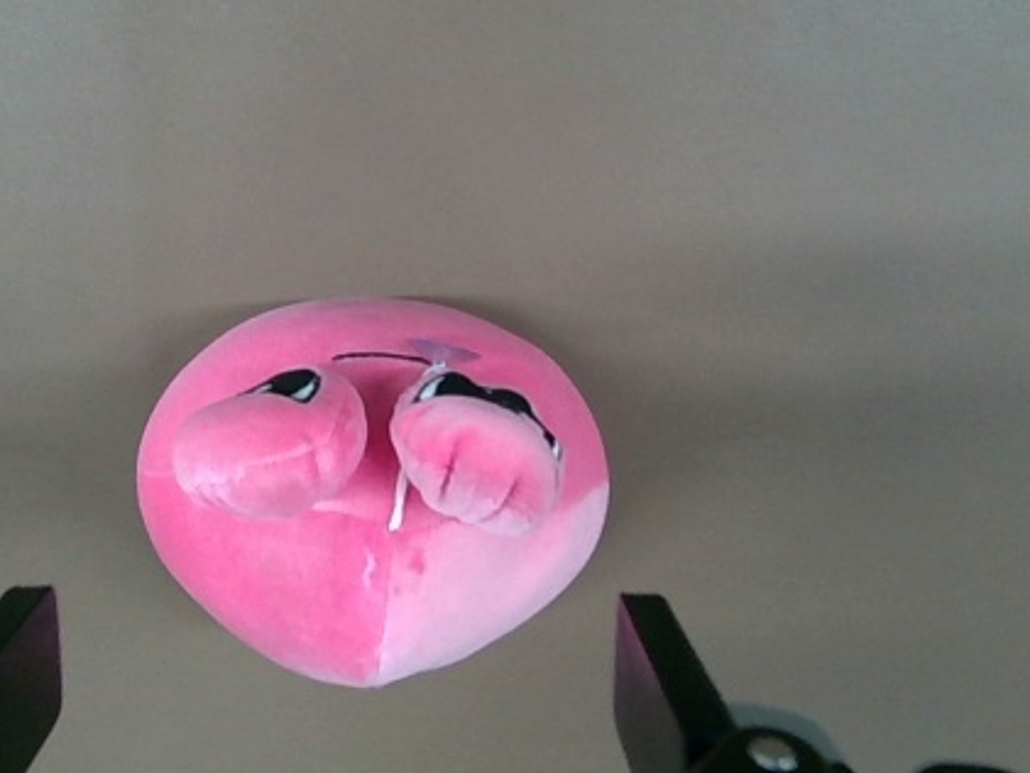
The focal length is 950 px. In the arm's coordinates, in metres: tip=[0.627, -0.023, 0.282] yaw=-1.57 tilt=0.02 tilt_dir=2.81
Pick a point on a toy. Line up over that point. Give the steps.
Toy: pixel (373, 483)
Spot straight below the gripper: (374, 399)
Gap right in the picture ~ -0.001 m
Gap up in the picture ~ -0.024 m
Picture right, in the arm's axes = (cos(yaw), sin(yaw)) = (cos(-1.57), sin(-1.57)) = (0.001, -1.000)
Picture up, in the arm's axes = (-sin(yaw), cos(yaw)) = (1.000, 0.001)
Move = gap right * picture right + gap up * picture up = -0.001 * (0.001, -1.000) + (-0.024) * (1.000, 0.001) = (-0.024, 0.001) m
Target = tip + move = (0.627, -0.023) + (-0.024, 0.001) = (0.603, -0.022) m
Distance to move = sqrt((-0.024)**2 + 0.001**2) = 0.024 m
Already lined up (within 0.02 m)? 0.024 >= 0.02, so no
